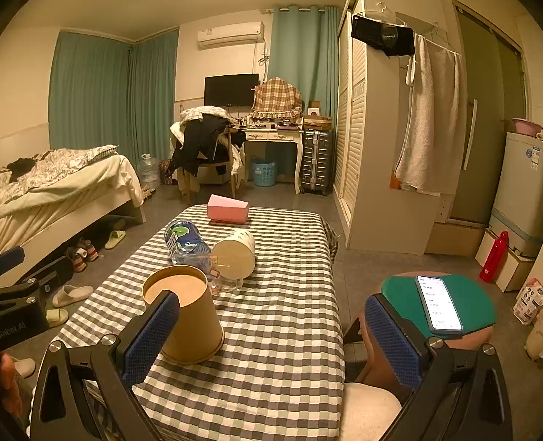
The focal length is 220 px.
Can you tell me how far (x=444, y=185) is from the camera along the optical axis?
3.583ft

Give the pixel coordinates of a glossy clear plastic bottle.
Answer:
[184,241]

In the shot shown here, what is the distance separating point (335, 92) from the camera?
227.8cm

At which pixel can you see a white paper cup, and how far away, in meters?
(237, 253), 0.335 meters

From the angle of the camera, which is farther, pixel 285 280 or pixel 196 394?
pixel 285 280

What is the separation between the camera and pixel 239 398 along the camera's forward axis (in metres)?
0.167

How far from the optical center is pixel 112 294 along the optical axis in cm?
28.3

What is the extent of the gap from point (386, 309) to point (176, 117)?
3431mm

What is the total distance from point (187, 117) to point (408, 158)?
1.604 m

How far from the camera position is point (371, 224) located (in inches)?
51.59

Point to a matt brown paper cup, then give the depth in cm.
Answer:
(186, 319), 18.5 cm

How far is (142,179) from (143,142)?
3.223ft

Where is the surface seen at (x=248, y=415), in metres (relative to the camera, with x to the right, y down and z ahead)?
(-0.022, 0.183, 0.150)

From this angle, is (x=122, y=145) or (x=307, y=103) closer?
(x=307, y=103)

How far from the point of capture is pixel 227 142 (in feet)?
6.181

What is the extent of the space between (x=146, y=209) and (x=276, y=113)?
1.742m

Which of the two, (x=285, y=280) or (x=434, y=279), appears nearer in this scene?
(x=285, y=280)

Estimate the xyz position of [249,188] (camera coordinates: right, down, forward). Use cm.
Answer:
(-25.5, -36.7, 256.5)

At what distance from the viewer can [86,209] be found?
1056mm

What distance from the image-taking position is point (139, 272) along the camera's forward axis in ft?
1.139
